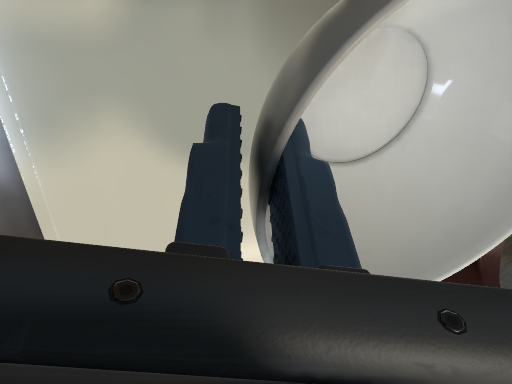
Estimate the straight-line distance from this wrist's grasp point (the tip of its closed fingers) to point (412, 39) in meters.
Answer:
0.089

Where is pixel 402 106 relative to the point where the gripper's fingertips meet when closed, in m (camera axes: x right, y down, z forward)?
(0.074, -0.021, 0.055)

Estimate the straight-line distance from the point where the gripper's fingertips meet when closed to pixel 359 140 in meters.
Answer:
0.080

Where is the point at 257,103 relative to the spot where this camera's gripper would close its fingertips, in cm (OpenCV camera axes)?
(0.2, -3.9, 13.2)

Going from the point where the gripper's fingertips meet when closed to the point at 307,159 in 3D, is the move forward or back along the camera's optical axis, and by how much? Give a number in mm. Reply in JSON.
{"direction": "back", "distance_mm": 30}

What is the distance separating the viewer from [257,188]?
12.6 cm

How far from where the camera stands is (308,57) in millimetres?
114

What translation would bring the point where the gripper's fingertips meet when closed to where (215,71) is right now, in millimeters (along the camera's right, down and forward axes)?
(-24, -53, 107)

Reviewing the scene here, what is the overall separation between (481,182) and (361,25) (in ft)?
0.462

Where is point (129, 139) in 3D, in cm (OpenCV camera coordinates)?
(-8.1, -3.4, 26.5)

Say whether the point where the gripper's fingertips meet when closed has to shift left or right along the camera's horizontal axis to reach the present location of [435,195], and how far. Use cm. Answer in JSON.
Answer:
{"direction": "right", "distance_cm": 9.4}

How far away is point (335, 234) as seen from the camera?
97 millimetres

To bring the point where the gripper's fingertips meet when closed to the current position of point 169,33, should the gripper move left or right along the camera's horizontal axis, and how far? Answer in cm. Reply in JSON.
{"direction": "left", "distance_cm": 4.8}

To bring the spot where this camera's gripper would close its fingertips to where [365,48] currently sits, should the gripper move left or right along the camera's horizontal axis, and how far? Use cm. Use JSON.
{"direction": "right", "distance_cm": 4.8}

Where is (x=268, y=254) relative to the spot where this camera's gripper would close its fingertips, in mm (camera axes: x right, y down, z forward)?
(5, 43, -8)

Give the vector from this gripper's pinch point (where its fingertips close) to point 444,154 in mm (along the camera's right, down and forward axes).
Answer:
(98, 2, 61)

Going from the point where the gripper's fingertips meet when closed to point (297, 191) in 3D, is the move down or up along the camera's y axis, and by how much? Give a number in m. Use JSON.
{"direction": "down", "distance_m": 0.022}

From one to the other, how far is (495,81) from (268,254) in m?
0.134

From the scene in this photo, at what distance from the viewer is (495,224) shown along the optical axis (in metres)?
0.201

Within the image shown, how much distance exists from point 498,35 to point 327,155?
0.087 meters
